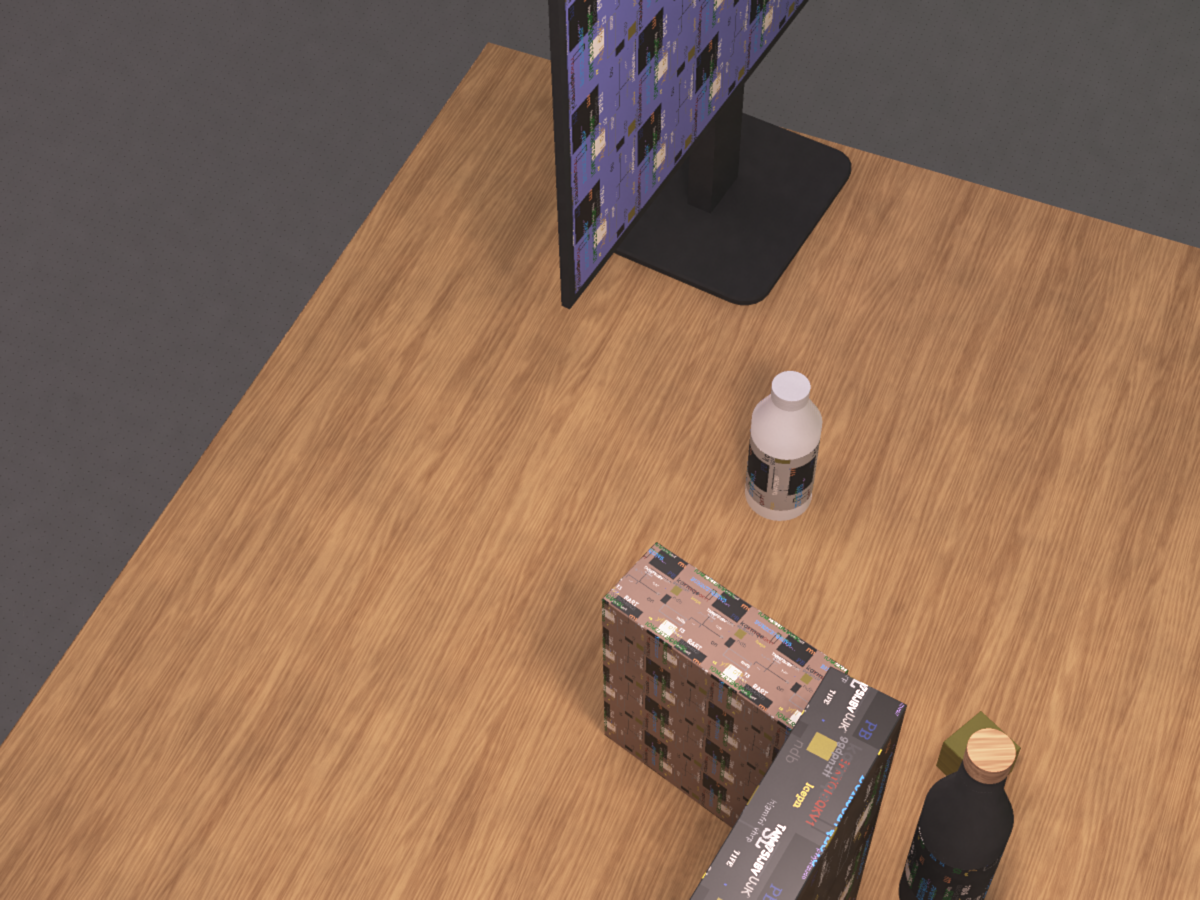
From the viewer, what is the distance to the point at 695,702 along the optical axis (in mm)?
1250

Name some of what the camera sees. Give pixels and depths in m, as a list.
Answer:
- bottle [783, 449]: 1.438 m

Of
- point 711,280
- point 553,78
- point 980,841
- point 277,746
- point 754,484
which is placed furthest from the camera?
point 711,280

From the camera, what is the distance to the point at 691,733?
1290 millimetres

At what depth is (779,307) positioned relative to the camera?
165.6 cm

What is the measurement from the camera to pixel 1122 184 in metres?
3.019

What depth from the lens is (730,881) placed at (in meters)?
1.013

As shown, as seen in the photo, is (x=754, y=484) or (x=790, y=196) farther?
(x=790, y=196)

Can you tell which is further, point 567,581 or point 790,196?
point 790,196

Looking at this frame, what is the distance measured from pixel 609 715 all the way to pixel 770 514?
0.805 feet

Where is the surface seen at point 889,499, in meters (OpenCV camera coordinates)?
(0.244, 0.042, 1.530)

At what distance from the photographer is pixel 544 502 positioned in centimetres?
153.2

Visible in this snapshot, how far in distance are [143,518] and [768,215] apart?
128.7 centimetres

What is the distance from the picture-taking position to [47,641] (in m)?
2.526

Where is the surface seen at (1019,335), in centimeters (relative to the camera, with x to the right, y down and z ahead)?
(37.7, -10.3, 163.4)

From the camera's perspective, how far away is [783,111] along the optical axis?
3.130 meters

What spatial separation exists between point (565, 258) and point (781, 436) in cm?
22.0

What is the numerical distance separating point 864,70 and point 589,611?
76.89 inches
